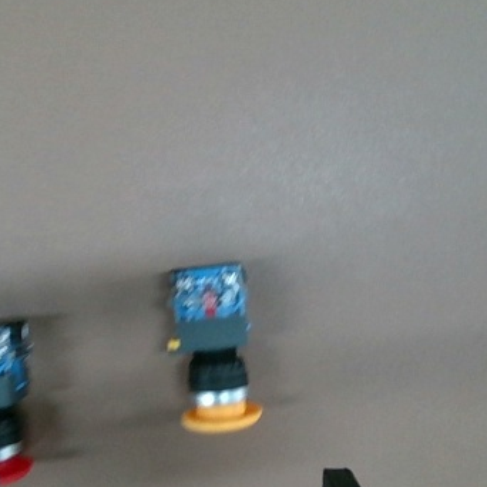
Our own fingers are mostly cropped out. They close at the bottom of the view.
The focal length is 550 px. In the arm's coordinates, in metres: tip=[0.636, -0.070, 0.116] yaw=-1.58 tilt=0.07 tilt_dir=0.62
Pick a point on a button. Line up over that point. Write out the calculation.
Button: pixel (215, 346)
Spot straight below the gripper: (185, 379)
Error right in the picture ≈ 0.016 m
Error up in the picture ≈ 0.022 m
Picture right, in the arm's axes = (cos(yaw), sin(yaw)) = (cos(-1.58), sin(-1.58)) = (-0.009, -1.000)
Picture up, in the arm's axes = (-sin(yaw), cos(yaw)) = (1.000, -0.009)
Move = error right · picture right + error up · picture up = 0.016 · (-0.009, -1.000) + 0.022 · (1.000, -0.009) = (0.022, -0.016) m
Goal = tip + move = (0.636, -0.070) + (0.022, -0.016) = (0.658, -0.086) m
Length of the move = √(0.022² + (-0.016)²) = 0.027 m
Lined up before moving (within 0.02 m)? 0.027 ≥ 0.02, so no
